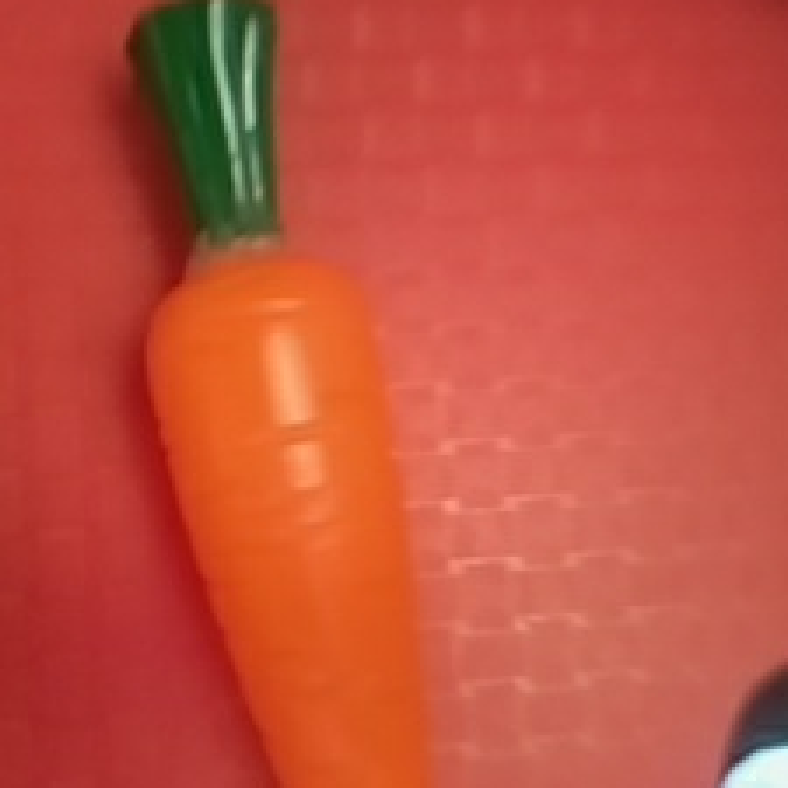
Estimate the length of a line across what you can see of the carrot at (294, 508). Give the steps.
True span ~ 2.6 cm
Edge pixels: (182, 531), (402, 487)
Apparent span = sqrt((402 - 182)**2 + (531 - 487)**2) = 224 px
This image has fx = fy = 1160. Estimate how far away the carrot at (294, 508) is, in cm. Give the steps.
Depth = focal length * true span / apparent span = 1160 * 2.6 / 224 = 13.5 cm
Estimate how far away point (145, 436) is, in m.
0.150
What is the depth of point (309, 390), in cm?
13.3
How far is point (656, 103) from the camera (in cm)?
16.3
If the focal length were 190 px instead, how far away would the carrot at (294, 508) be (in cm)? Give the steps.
Depth = focal length * true span / apparent span = 190 * 2.6 / 224 = 2.2 cm
